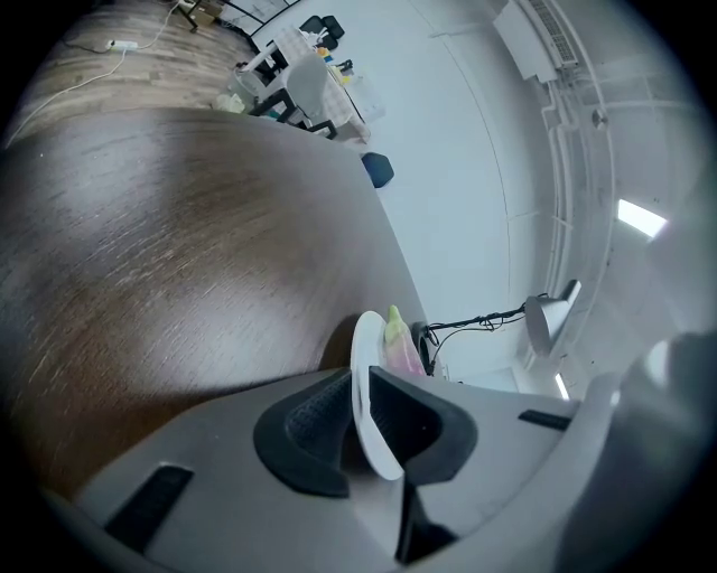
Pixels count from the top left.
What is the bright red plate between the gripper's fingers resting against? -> The plate is white, not red.
Determine the distance from the eggplant at 400,345 to the spot at 331,210. Use centimetres. -> 15.6
Which is closest to the camera between the spot at 422,219 and the spot at 352,205? -> spot at 352,205
Okay, the eggplant at 400,345 versus the spot at 317,288: which one's closer to the camera? -> spot at 317,288
distance camera the spot at 312,346
Use centimetres. -> 10.3
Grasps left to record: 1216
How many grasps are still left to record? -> 1216 grasps
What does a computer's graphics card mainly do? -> It processes and produces the images shown on the screen.
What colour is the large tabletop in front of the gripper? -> The tabletop is dark brown.
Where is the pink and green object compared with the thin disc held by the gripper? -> Right next to the disc
